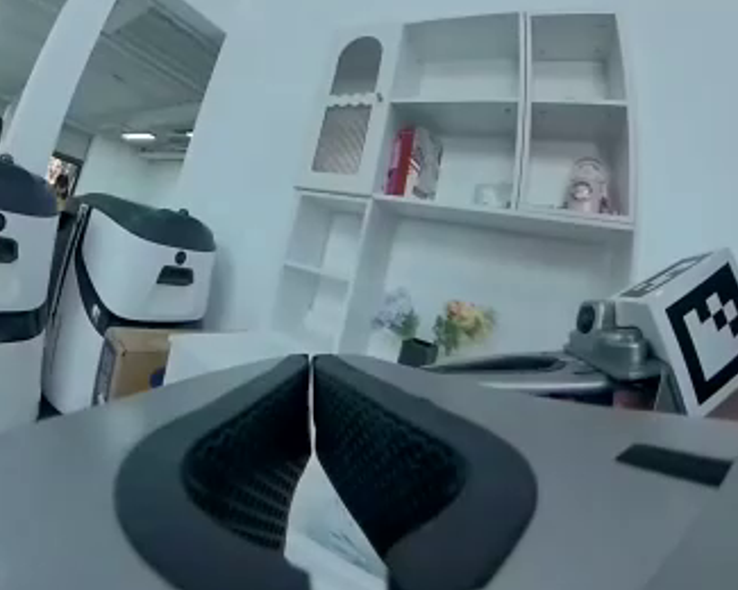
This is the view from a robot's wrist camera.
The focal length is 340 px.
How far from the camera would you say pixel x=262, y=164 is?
The camera is 145.9cm from pixel x=262, y=164.

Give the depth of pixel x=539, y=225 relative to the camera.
It's about 88.4cm away.

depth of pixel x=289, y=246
Around 110.3cm.

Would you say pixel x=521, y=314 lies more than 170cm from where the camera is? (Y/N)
N

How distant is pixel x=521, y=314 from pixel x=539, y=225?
28.3cm

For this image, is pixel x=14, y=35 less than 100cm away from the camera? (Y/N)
N

